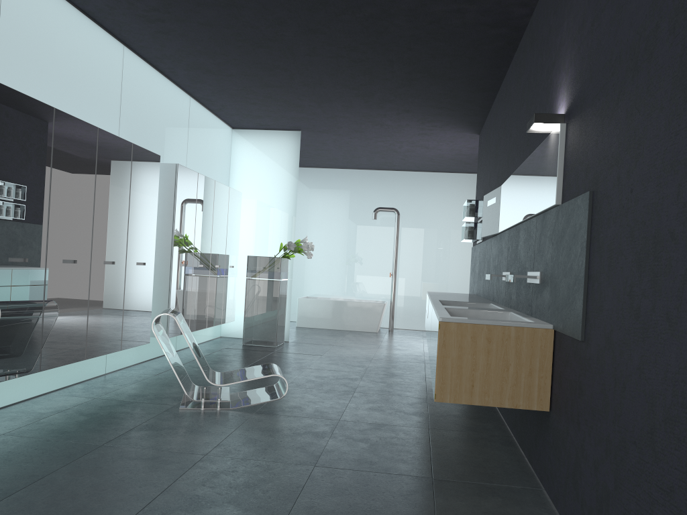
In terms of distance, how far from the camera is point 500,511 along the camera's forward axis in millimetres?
3494

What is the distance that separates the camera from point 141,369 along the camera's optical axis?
722 cm

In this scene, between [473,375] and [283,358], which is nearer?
[473,375]

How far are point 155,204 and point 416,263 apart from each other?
8226mm

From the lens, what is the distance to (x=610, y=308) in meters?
2.77

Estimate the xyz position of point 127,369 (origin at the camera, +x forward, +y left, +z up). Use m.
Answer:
(7.21, 2.62, -1.20)

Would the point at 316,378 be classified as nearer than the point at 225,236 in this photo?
Yes

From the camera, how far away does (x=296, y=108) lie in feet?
30.1

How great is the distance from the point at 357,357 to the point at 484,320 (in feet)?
18.2

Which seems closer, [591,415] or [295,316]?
[591,415]

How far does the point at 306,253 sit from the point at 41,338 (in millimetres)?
5320

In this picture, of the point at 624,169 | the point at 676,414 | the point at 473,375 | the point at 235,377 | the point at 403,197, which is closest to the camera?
the point at 676,414

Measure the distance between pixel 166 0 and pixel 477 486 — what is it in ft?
16.4

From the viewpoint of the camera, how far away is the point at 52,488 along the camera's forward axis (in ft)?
11.3

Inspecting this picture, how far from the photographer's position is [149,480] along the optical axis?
3.65 m

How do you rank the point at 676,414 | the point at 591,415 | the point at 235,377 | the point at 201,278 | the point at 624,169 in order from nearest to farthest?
the point at 676,414, the point at 624,169, the point at 591,415, the point at 235,377, the point at 201,278

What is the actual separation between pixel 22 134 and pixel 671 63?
4398 mm

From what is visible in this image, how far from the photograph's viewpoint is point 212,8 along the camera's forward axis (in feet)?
18.7

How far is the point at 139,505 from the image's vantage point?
10.8 feet

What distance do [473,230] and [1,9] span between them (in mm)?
6211

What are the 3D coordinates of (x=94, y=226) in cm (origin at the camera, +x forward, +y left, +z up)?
(568, 237, 42)

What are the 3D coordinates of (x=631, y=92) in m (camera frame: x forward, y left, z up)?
(2.66, -1.29, 0.79)

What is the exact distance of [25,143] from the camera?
15.2ft
